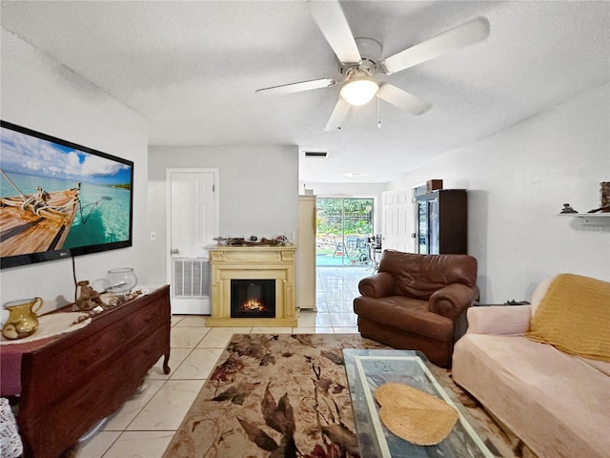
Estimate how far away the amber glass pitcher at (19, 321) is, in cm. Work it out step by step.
Edge pixels: (22, 299), (22, 338)
Physical span ≈ 19.4 cm
Apparent span = 338 - 299 = 39 px
Focal length ≈ 260 px
Distance from the camera = focal length × physical span / apparent span = 260 × 19.4 / 39 = 129.3 cm
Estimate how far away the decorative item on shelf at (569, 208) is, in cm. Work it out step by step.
Edge pixels: (560, 212), (578, 212)
Physical span ≈ 15.4 cm
Apparent span = 578 - 560 = 18 px
Distance from the camera = focal length × physical span / apparent span = 260 × 15.4 / 18 = 222.4 cm
